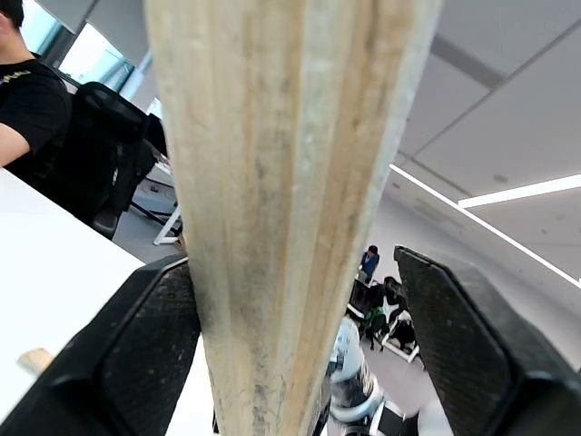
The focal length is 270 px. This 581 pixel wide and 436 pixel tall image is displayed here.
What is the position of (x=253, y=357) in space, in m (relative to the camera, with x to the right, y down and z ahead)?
(-0.014, 0.035, 0.080)

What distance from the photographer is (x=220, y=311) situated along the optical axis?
2.98 inches

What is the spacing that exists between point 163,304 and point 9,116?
104.9 centimetres

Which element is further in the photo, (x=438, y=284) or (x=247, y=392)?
(x=247, y=392)

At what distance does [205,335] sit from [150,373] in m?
0.03

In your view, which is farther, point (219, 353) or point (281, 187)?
point (219, 353)

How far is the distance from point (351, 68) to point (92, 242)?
0.80 metres

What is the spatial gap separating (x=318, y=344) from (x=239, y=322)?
0.080ft

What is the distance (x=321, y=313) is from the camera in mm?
74

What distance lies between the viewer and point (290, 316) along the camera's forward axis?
7.2cm

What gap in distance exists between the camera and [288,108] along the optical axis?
0.04 metres

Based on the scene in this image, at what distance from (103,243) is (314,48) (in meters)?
0.81

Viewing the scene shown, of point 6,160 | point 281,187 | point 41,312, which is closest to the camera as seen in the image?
point 281,187

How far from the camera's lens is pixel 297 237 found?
0.198 feet

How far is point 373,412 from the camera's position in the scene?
33.2 centimetres

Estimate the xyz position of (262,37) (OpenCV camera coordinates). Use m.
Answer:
(-0.005, -0.027, 0.037)

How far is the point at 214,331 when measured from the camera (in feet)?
0.27

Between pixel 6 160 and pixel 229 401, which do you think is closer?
pixel 229 401

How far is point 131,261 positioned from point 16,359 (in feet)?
1.28

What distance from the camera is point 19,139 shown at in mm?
731

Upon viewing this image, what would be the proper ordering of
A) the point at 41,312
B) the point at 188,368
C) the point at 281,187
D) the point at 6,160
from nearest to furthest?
the point at 281,187, the point at 188,368, the point at 41,312, the point at 6,160

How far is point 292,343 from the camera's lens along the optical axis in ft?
0.26

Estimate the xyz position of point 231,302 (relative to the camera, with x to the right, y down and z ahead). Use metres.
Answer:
(-0.018, 0.017, 0.072)
